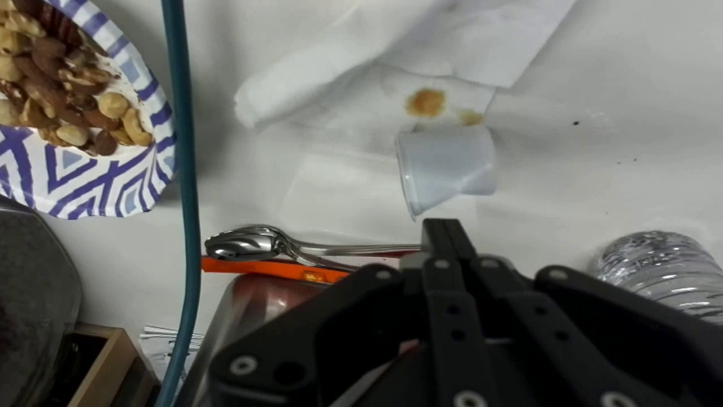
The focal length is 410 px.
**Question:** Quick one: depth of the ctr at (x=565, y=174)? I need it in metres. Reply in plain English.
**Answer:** From the viewpoint of this photo, the ctr at (x=565, y=174) is 0.237 metres away.

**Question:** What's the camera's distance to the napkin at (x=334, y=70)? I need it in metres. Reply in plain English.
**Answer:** The estimated depth of the napkin at (x=334, y=70) from the camera is 0.173 metres.

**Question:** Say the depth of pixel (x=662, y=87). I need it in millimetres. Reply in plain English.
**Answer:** The distance from the camera to pixel (x=662, y=87) is 198 millimetres.

